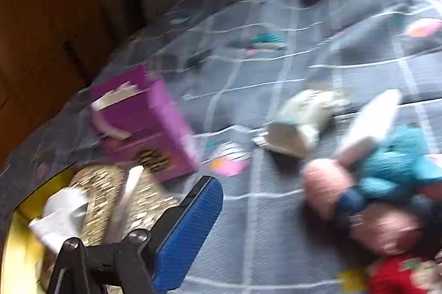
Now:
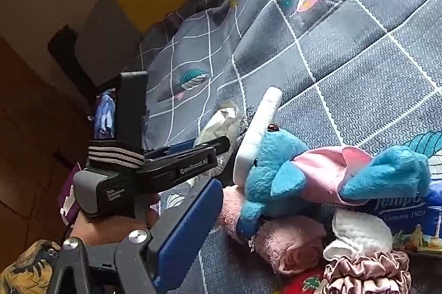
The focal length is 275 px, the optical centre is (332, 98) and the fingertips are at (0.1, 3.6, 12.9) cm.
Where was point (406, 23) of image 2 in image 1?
out of view
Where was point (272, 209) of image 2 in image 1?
[397, 191]
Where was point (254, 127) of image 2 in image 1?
[376, 116]
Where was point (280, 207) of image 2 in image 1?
[402, 192]
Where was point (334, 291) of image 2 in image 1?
out of view
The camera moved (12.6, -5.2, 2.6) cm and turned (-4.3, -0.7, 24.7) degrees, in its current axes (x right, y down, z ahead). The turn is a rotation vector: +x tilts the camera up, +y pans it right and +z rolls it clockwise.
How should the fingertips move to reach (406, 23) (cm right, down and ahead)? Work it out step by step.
Same point in image 1: out of view, so can't triangulate
Estimated depth ≈ 31.5 cm
Right of the camera ≈ 9.0 cm
Down from the camera ≈ -9.1 cm
Offset = (right, down, depth) - fingertips = (9.0, -9.1, 31.5) - (0.1, 3.6, 12.9) = (8.9, -12.7, 18.6) cm
Would the fingertips close on that exact spot? no
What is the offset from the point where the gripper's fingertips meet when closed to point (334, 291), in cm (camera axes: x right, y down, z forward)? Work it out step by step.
Same point in image 1: out of view, so can't triangulate
Estimated depth ≈ 12.6 cm
Right of the camera ≈ 0.1 cm
Down from the camera ≈ 10.8 cm
Offset = (right, down, depth) - fingertips = (0.1, 10.8, 12.6) - (0.1, 3.6, 12.9) = (0.0, 7.2, -0.3) cm
Would the fingertips close on that exact spot? no
